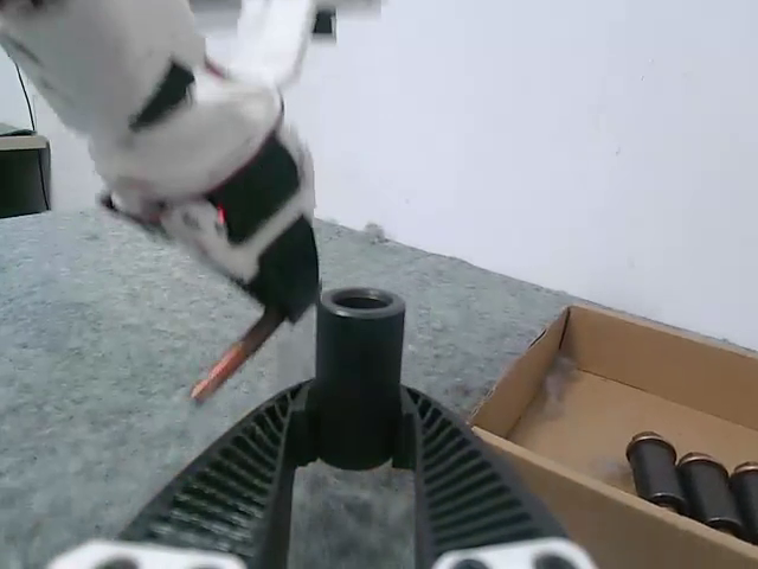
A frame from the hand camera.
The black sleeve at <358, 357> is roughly 1.8 cm across.
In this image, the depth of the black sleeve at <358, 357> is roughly 10.8 cm.
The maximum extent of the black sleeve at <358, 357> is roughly 3.9 cm.
